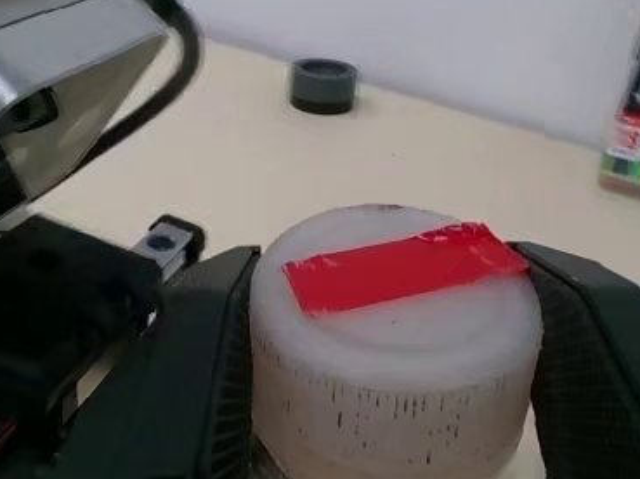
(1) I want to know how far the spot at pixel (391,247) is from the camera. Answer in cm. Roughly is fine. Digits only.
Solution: 9
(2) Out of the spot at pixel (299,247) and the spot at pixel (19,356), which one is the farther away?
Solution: spot at pixel (19,356)
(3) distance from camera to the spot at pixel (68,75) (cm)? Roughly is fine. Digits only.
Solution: 9
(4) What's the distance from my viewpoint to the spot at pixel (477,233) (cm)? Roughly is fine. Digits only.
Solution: 10
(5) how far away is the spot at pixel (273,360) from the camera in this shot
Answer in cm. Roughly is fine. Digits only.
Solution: 8
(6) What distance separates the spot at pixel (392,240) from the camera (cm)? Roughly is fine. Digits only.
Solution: 10
